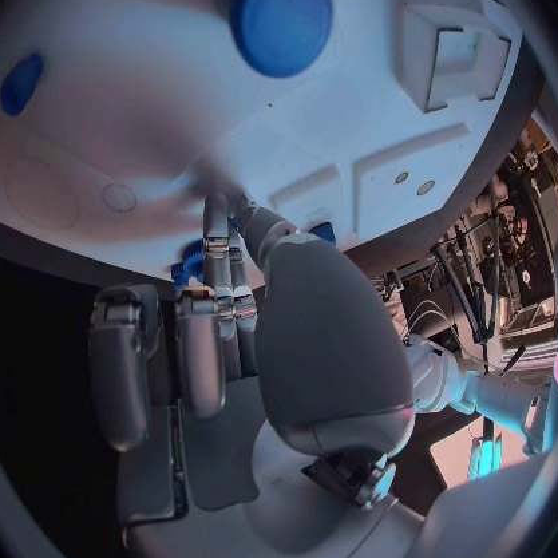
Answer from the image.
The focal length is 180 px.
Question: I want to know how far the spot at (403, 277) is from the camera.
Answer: ~43.2 inches.

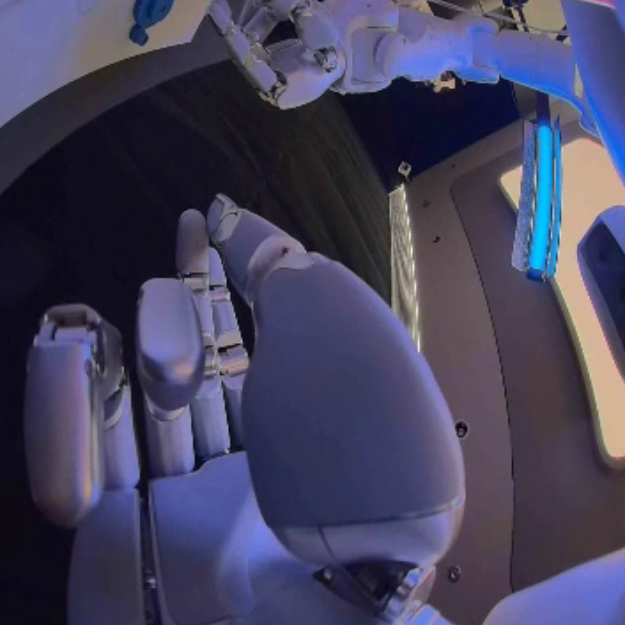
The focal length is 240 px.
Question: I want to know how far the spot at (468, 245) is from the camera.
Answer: ~64.7 inches.

